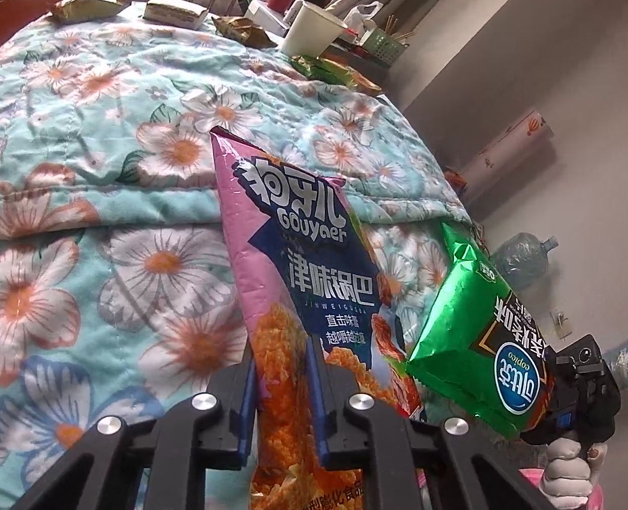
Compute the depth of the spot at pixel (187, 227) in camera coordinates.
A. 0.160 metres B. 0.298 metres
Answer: A.
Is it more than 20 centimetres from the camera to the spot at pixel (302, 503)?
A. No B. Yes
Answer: A.
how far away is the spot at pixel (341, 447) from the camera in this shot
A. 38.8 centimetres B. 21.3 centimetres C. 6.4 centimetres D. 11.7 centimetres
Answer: C.
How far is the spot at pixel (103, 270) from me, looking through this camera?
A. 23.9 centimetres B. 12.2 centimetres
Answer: B.
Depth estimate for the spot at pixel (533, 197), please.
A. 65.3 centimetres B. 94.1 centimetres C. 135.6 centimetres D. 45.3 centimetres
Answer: C.
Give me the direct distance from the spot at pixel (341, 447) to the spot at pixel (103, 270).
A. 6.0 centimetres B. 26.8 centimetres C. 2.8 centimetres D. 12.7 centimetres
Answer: D.
